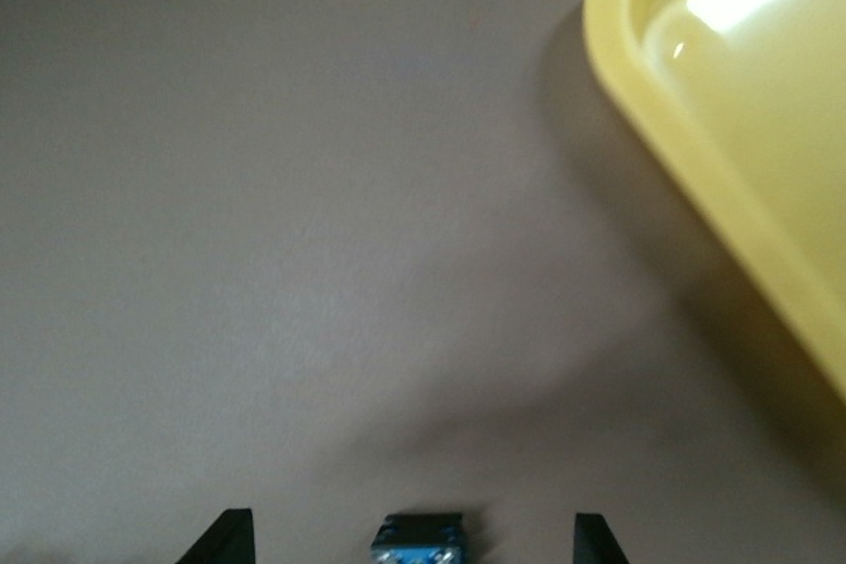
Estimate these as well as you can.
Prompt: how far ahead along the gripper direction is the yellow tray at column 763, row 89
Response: 49 mm

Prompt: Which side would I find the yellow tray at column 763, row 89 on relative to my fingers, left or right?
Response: right

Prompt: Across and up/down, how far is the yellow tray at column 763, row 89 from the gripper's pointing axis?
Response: 124 mm right and 141 mm up

